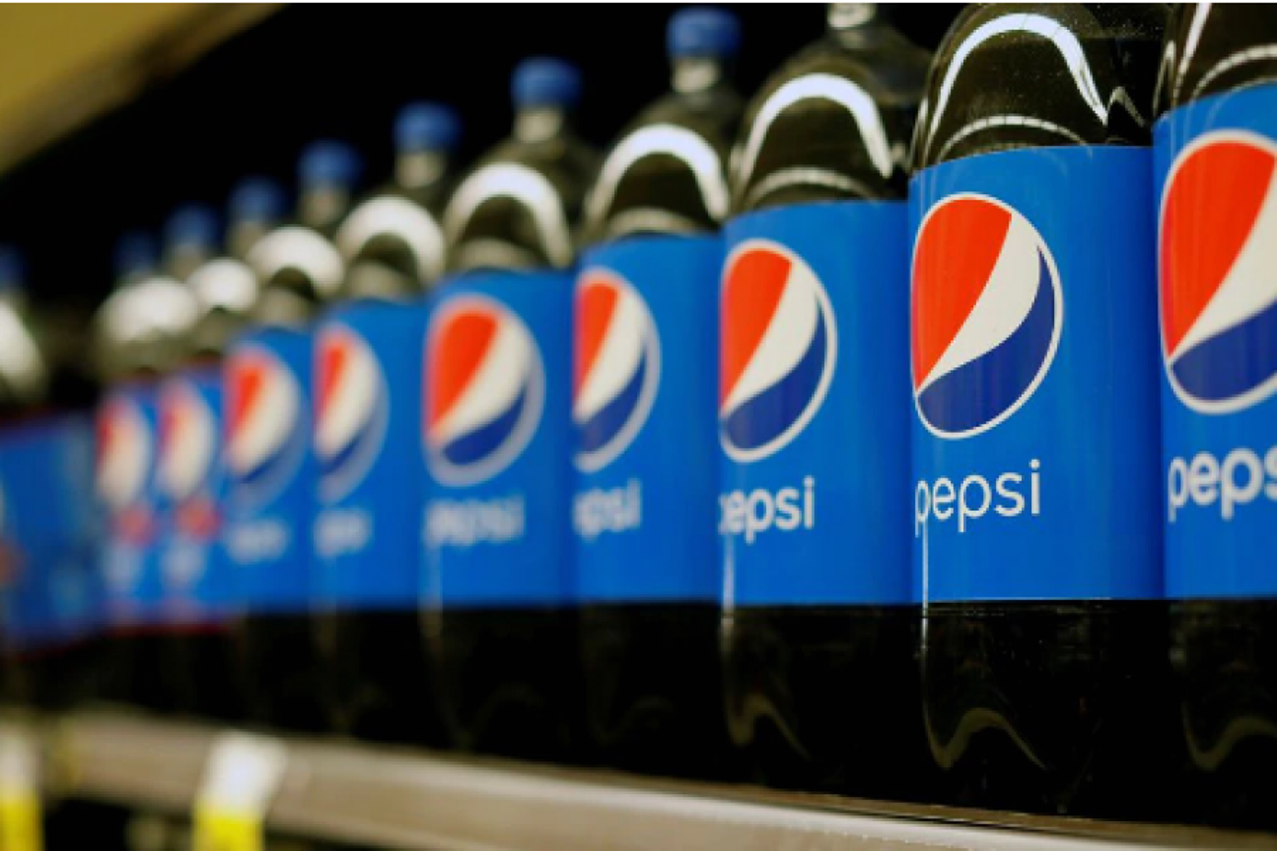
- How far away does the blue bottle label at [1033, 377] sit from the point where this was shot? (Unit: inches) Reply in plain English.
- From the viewpoint of this photo, the blue bottle label at [1033, 377] is 35.1 in away.
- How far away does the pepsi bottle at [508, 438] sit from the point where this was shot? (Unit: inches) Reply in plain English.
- From the viewpoint of this photo, the pepsi bottle at [508, 438] is 46.8 in away.
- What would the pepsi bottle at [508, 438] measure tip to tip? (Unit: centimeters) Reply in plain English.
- Taking its longest dimension, the pepsi bottle at [508, 438] measures about 29.3 cm.
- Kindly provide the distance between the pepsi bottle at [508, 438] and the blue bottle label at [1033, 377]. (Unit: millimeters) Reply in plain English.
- Going straight from the pepsi bottle at [508, 438] to the blue bottle label at [1033, 377] covers 347 mm.
